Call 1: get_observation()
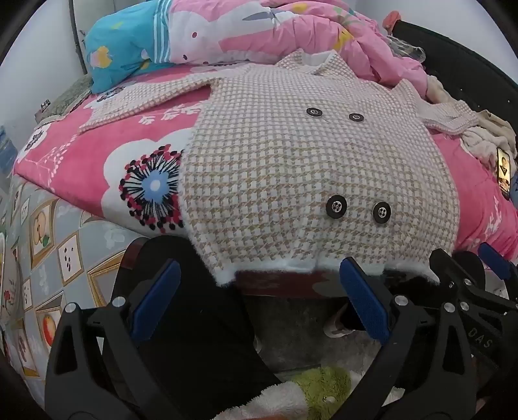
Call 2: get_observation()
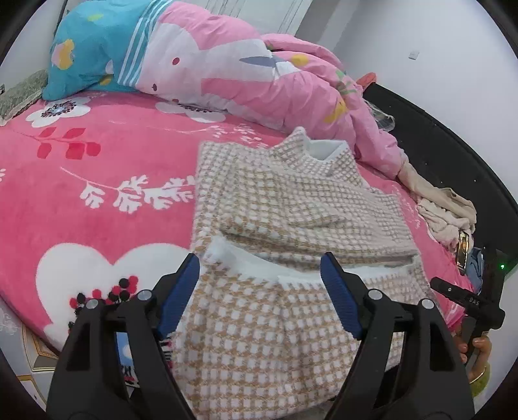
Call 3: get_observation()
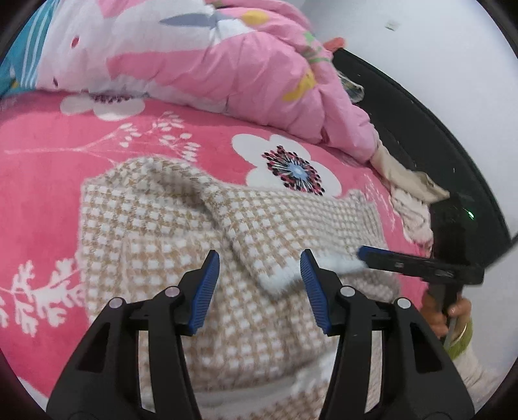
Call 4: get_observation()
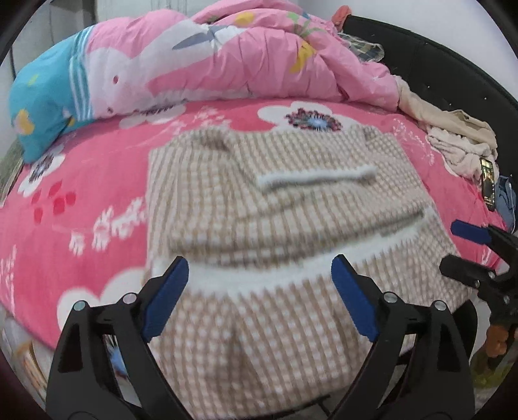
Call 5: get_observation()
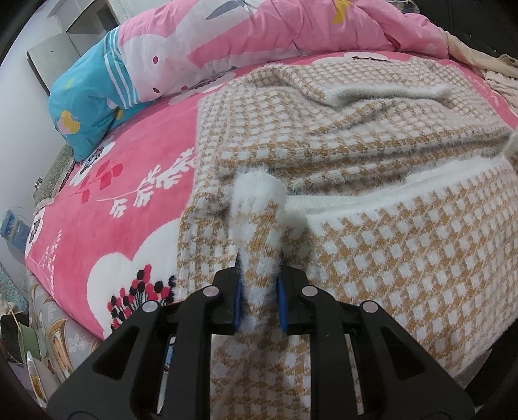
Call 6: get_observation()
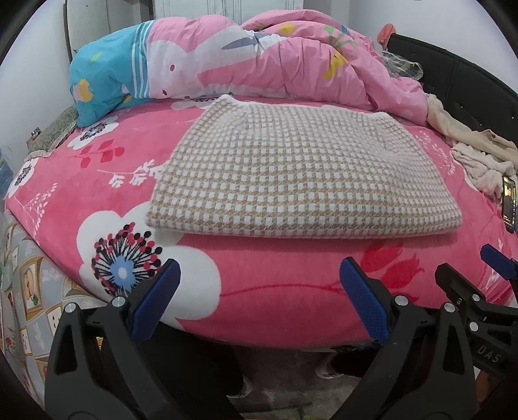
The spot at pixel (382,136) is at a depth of 12 in.
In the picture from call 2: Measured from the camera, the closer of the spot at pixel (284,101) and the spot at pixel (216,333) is the spot at pixel (216,333).
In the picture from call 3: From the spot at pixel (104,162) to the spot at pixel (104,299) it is 7 in.
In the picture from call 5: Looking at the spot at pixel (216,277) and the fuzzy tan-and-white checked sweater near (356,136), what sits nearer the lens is the spot at pixel (216,277).
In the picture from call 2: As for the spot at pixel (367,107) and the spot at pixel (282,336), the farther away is the spot at pixel (367,107).
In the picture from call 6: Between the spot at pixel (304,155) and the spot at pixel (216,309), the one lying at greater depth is the spot at pixel (304,155).
